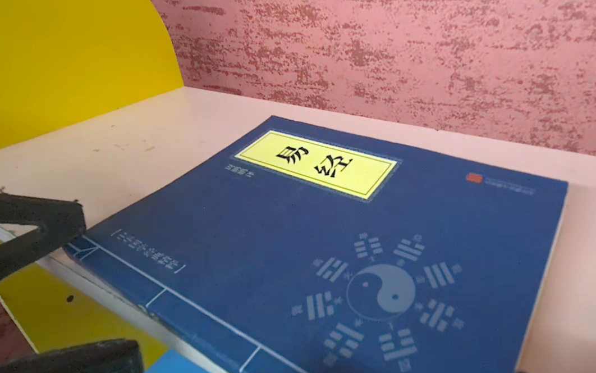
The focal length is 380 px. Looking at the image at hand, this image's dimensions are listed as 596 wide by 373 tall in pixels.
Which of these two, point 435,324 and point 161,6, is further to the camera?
point 161,6

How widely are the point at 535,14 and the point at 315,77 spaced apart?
8.84 inches

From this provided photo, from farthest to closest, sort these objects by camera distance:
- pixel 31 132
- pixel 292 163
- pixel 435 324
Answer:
pixel 31 132 → pixel 292 163 → pixel 435 324

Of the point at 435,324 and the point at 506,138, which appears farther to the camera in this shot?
the point at 506,138

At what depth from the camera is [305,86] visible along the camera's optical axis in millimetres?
431

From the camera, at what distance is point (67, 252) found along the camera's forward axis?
0.192 m

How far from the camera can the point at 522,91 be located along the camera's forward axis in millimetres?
294

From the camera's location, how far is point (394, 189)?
17.3 centimetres

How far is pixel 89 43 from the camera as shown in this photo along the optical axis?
0.362 meters

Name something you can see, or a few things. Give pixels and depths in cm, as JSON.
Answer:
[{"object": "yellow label", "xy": [319, 164], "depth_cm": 20.6}]

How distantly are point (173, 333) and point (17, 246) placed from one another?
8.6cm

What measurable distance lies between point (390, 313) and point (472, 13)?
0.272 meters

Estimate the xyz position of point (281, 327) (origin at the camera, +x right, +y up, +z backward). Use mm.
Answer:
(-4, -42, -127)

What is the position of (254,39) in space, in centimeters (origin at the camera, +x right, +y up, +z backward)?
(-4.3, 15.3, -44.4)

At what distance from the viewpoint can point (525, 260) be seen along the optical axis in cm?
12.4

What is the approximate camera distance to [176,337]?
14.1cm

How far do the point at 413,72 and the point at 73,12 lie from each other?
0.930 feet

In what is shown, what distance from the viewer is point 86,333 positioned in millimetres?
411
